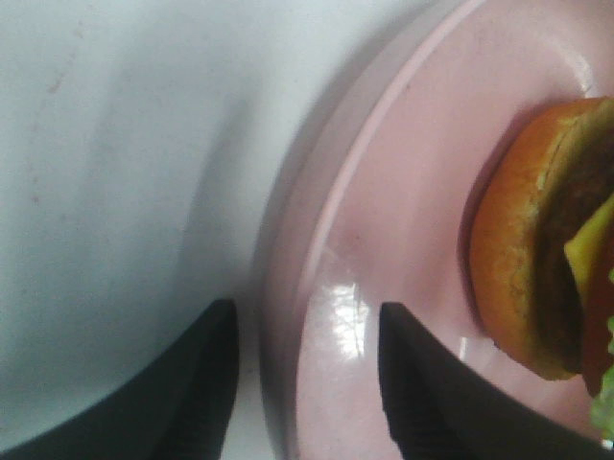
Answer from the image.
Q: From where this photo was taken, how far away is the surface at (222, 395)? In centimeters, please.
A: 11.8
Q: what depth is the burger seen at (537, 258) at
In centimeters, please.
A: 15.1
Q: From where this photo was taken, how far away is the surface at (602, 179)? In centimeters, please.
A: 14.6
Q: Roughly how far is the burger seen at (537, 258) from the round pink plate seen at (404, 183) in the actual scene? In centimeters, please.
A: 4.8
